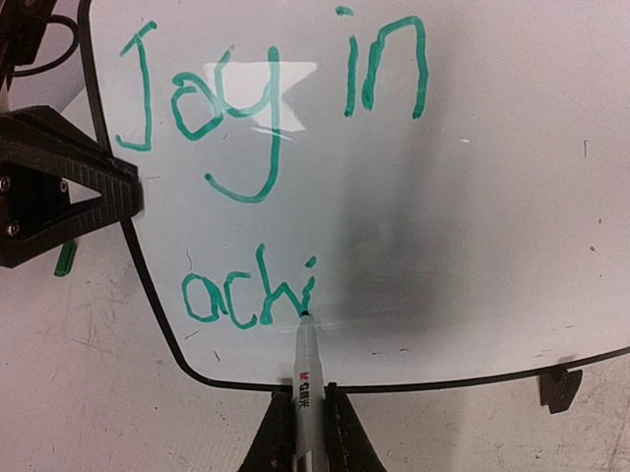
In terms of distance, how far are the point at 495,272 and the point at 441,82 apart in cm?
8.1

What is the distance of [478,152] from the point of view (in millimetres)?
106

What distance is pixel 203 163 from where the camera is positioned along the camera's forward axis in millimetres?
118

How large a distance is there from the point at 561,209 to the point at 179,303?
0.578 feet

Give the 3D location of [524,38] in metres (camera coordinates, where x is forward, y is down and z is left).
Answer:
(0.083, -0.067, -0.073)

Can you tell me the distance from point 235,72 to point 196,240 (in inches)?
2.72

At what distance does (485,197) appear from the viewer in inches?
4.44

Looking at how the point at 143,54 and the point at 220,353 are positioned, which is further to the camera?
the point at 220,353

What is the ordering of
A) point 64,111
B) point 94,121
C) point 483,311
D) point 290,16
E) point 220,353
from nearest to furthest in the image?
point 290,16 → point 94,121 → point 483,311 → point 220,353 → point 64,111

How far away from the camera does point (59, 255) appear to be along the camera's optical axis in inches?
11.28

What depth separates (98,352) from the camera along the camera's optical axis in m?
0.224

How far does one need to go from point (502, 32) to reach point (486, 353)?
0.145 metres

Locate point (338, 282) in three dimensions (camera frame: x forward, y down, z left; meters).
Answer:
(0.138, 0.018, -0.013)

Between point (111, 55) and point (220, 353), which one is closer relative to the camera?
point (111, 55)

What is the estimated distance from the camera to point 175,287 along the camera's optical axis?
149mm

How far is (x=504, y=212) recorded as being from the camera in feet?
0.377

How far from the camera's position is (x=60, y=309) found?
0.252 m
